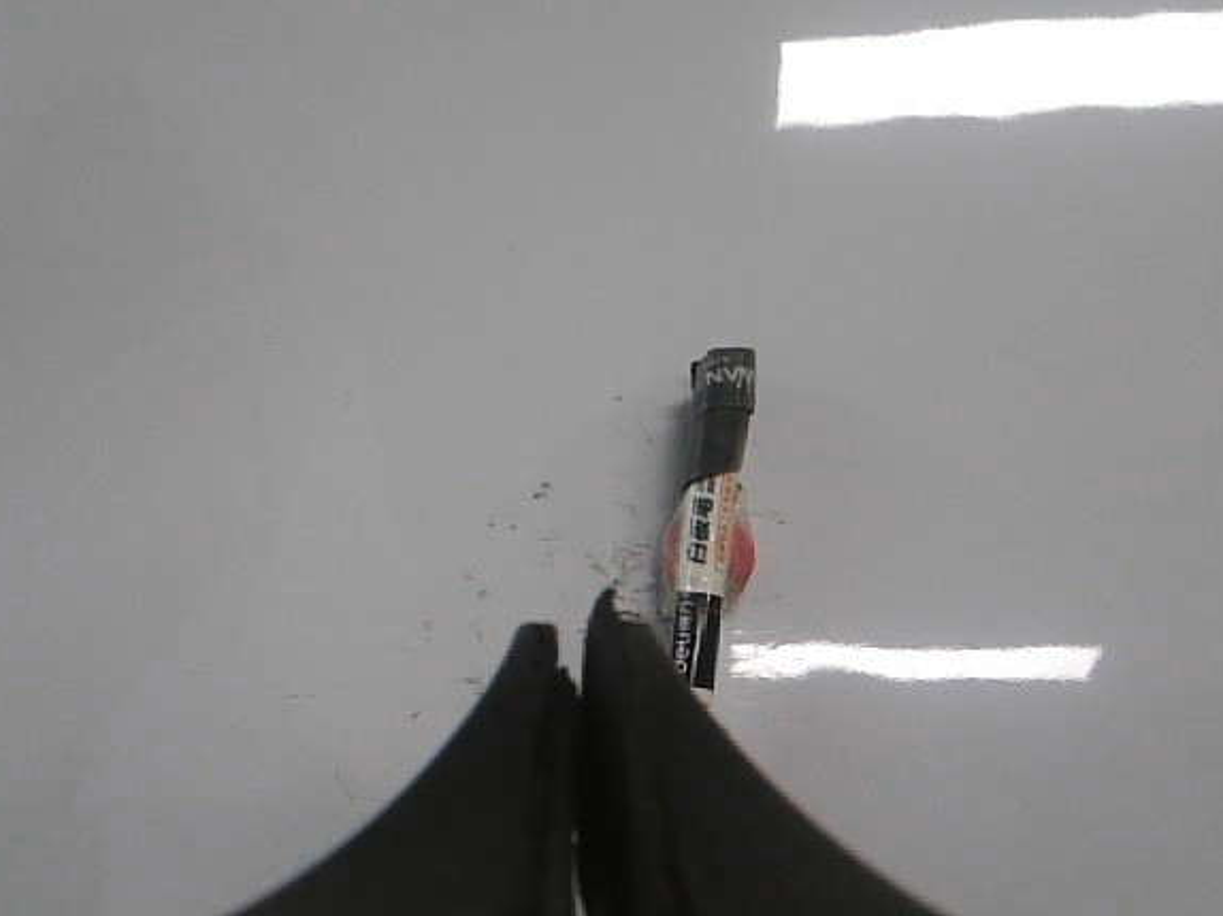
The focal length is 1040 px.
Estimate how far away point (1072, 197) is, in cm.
36.1
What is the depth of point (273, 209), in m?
0.39
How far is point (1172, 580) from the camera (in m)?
0.33
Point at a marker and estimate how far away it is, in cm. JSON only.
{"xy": [708, 544], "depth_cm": 31.5}
